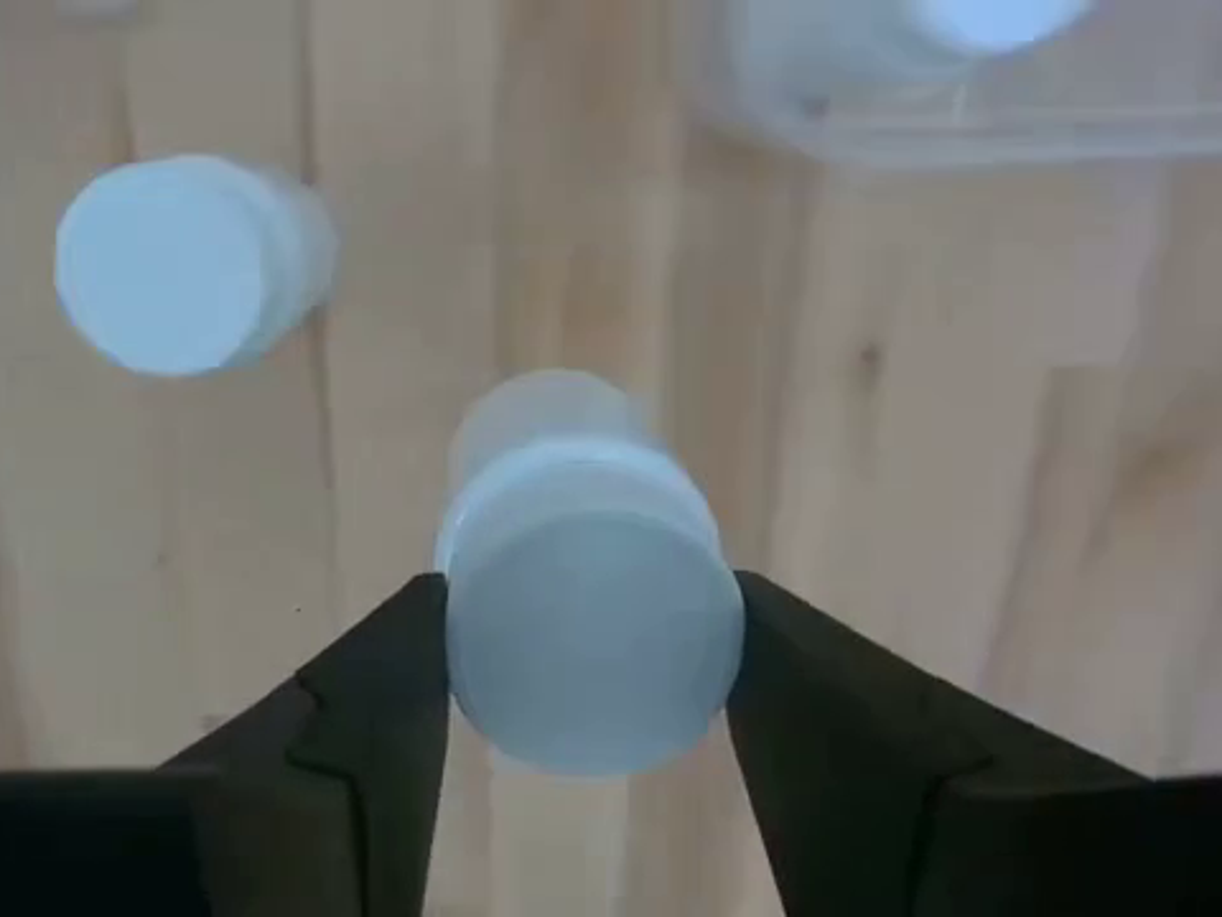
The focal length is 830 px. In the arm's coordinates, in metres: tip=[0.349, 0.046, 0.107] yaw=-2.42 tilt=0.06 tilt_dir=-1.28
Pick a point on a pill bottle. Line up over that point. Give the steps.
Pill bottle: pixel (586, 625)
Where the gripper would land: (583, 608)
Offset right in the picture ≈ -0.001 m
Offset up in the picture ≈ 0.005 m (measured parallel to the ground, though from here the point appears below the landing spot)
Picture right, in the arm's axes = (cos(yaw), sin(yaw)) = (cos(-2.42), sin(-2.42)) = (-0.751, -0.661)
Picture up, in the arm's axes = (-sin(yaw), cos(yaw)) = (0.661, -0.751)
Move = offset right × picture right + offset up × picture up = -0.001 × (-0.751, -0.661) + 0.005 × (0.661, -0.751) = (0.004, -0.003) m
Goal = tip + move = (0.349, 0.046) + (0.004, -0.003) = (0.353, 0.043) m
Distance to move = √(0.004² + (-0.003)²) = 0.005 m
Lined up before the move (within 0.02 m)? 0.005 < 0.02, so yes
